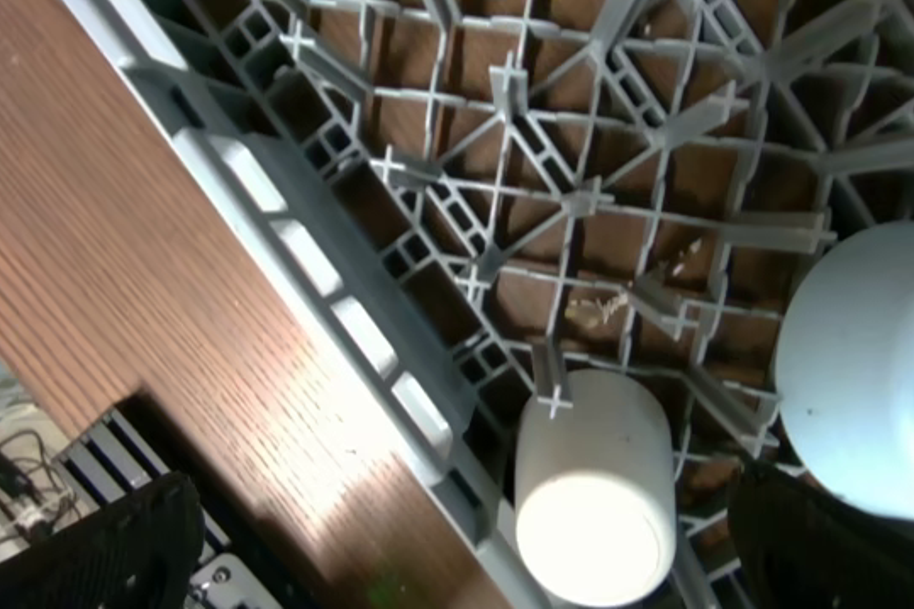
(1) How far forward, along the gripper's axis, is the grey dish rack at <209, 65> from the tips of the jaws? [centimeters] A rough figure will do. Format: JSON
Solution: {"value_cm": 21}
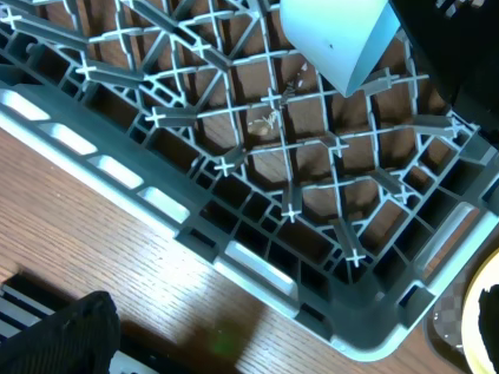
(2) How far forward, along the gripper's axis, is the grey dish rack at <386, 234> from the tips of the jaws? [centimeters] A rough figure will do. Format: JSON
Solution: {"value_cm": 21}
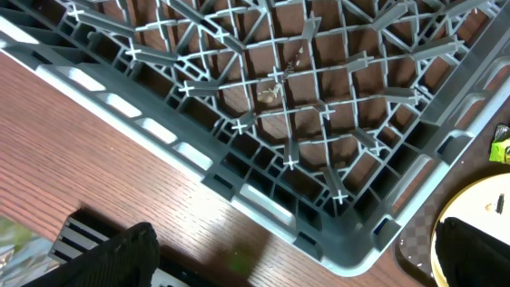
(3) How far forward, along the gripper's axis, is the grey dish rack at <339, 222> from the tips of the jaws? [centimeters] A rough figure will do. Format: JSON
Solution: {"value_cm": 18}
